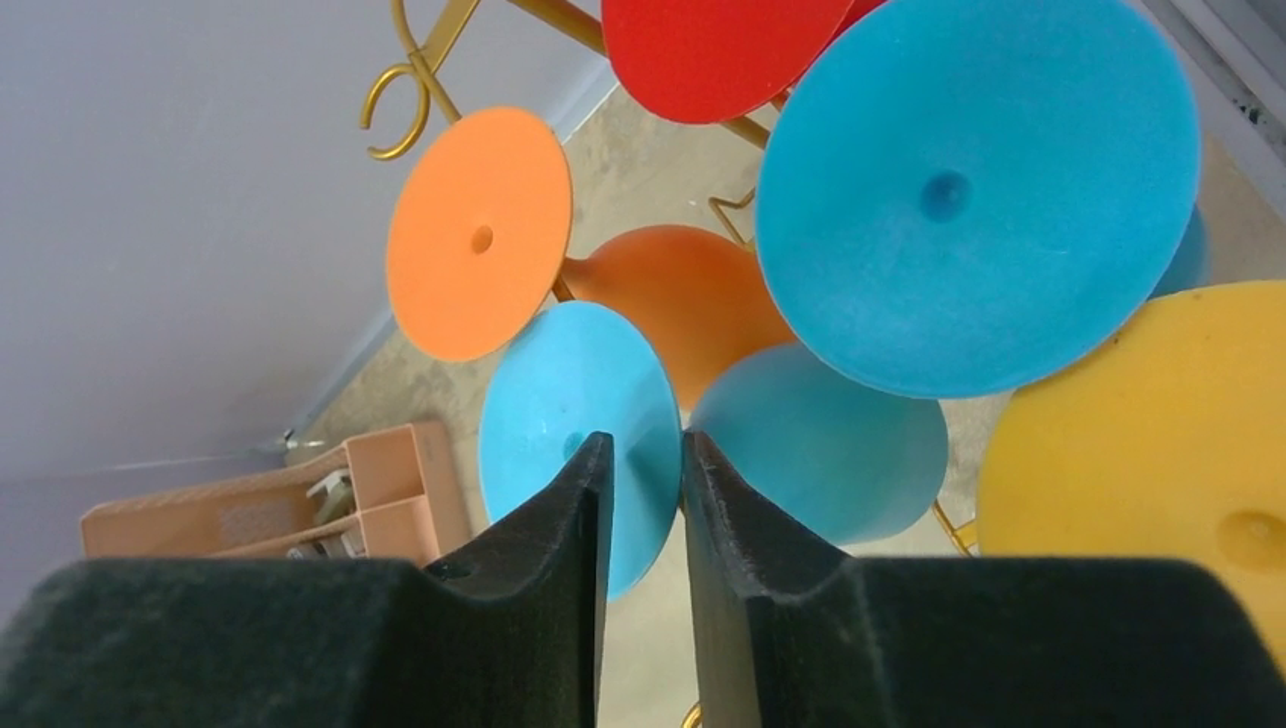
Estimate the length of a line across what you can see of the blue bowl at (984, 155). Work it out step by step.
Physical size ≈ 7.3 cm
Edges: (759, 198), (1195, 198)
Size in pixels = 1195 - 759 = 436 px
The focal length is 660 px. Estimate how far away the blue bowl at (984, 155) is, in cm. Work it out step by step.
Distance from the camera = focal length × physical size / size in pixels = 660 × 7.3 / 436 = 11.1 cm
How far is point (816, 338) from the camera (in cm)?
13.3
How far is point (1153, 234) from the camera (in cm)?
9.8
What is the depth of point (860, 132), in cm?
12.8
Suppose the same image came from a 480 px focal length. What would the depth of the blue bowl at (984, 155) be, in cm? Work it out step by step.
Distance from the camera = focal length × physical size / size in pixels = 480 × 7.3 / 436 = 8.0 cm
